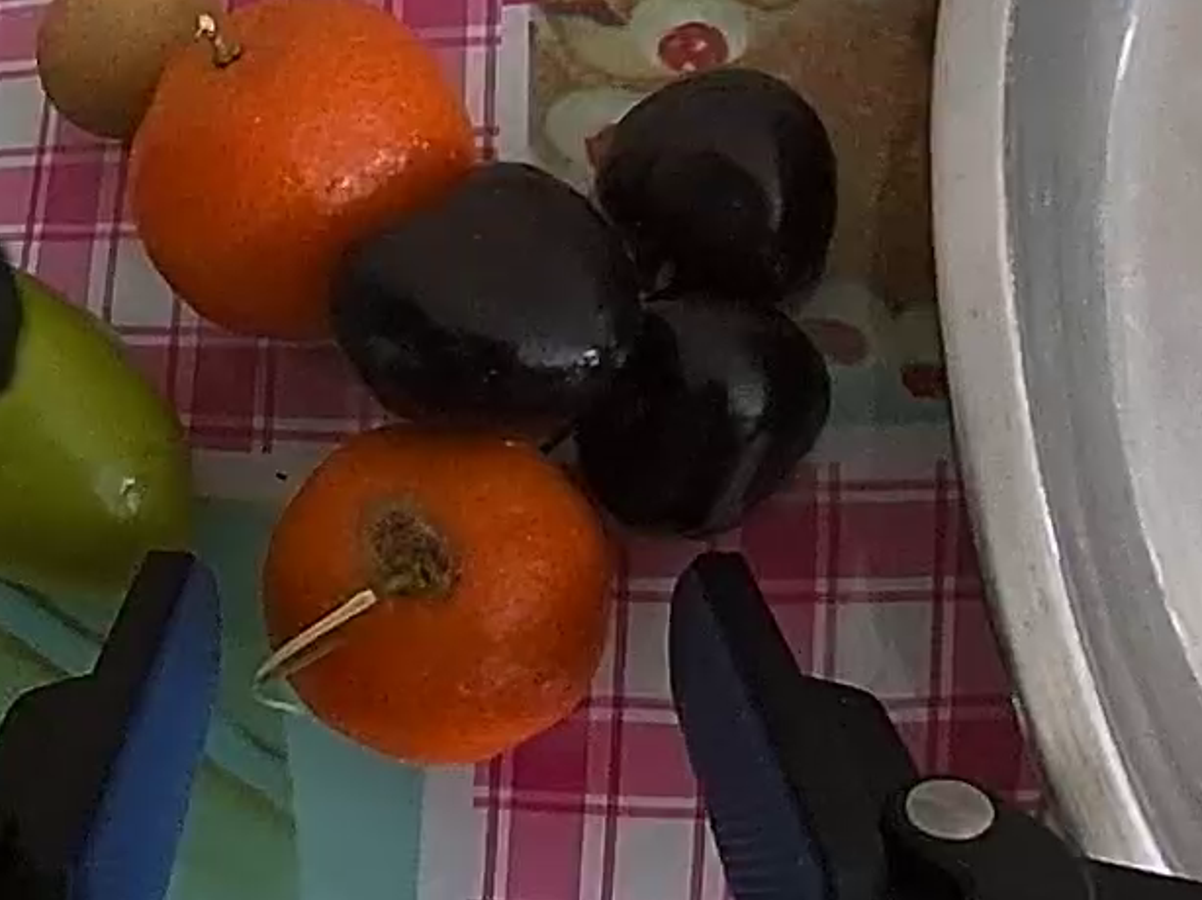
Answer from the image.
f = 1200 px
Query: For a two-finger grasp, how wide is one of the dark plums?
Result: Approx. 2.9 centimetres.
